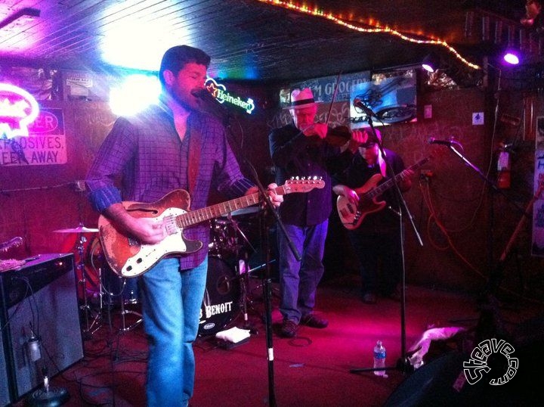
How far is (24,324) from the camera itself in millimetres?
3486

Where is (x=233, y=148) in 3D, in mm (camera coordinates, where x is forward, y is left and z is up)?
(7043, 594, 837)

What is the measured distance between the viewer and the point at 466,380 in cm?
208

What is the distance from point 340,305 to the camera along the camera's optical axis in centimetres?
565

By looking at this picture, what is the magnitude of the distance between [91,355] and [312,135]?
116 inches

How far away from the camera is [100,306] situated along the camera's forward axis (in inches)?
203

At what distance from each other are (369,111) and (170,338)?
2084 mm

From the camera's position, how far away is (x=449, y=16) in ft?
14.4

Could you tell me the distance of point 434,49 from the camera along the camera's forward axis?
5566 millimetres

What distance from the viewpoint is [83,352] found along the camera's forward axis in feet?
13.5

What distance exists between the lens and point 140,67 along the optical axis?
243 inches

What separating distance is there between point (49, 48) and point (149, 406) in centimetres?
407

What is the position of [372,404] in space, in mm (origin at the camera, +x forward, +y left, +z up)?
(3234, -707, -1407)

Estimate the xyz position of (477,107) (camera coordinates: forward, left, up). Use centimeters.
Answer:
(563, -251, 118)

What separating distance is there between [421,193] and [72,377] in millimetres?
4670

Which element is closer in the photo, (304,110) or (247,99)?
(304,110)

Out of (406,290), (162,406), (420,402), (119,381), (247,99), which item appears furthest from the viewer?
(247,99)

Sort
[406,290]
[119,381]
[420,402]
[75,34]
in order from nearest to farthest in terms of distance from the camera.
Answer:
[420,402], [119,381], [75,34], [406,290]

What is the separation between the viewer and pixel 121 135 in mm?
2527

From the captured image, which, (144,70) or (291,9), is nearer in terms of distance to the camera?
(291,9)

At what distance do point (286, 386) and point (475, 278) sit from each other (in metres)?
3.40

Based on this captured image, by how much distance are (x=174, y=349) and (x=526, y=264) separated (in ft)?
14.9

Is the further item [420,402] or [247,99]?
[247,99]
